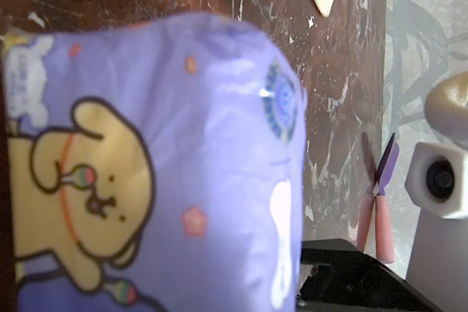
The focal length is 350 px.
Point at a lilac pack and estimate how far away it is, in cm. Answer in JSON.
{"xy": [156, 128], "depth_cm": 6.1}
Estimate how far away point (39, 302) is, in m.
0.07
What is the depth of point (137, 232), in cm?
6.2
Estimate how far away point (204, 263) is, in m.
0.06
